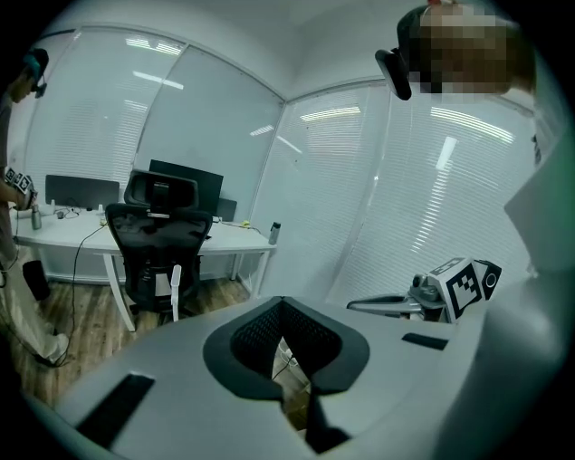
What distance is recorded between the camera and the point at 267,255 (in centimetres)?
122.9

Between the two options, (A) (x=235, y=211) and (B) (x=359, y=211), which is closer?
(B) (x=359, y=211)

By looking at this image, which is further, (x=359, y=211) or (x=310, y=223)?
(x=310, y=223)

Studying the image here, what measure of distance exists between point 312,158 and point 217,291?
1.683 meters

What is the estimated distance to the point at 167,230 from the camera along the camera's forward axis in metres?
0.530

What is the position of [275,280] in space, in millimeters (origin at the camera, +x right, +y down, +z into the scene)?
(-113, 488, 1278)

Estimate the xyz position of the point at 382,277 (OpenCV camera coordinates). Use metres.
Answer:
(0.563, 0.282, 0.696)

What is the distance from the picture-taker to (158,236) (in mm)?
526

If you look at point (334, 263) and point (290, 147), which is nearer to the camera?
point (334, 263)

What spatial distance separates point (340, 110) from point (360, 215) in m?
0.936

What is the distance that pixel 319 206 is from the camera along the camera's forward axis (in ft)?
3.349

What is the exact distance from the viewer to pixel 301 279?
1087 millimetres

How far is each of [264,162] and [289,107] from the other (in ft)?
2.508

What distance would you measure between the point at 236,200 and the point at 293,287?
3.526 feet

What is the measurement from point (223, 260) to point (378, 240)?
1638 mm

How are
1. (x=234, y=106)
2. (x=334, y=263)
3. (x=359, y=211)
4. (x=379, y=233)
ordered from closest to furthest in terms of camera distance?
(x=379, y=233), (x=359, y=211), (x=334, y=263), (x=234, y=106)

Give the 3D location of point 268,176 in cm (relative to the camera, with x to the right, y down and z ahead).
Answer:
(-21.0, -59.9, 144.9)

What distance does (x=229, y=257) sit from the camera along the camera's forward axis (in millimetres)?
1657

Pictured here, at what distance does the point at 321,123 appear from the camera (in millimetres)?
1026

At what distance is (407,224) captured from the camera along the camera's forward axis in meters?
0.628

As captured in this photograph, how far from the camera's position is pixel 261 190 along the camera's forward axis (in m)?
1.521

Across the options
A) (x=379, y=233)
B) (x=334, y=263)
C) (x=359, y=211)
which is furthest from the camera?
(x=334, y=263)

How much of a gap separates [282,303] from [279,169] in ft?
4.648
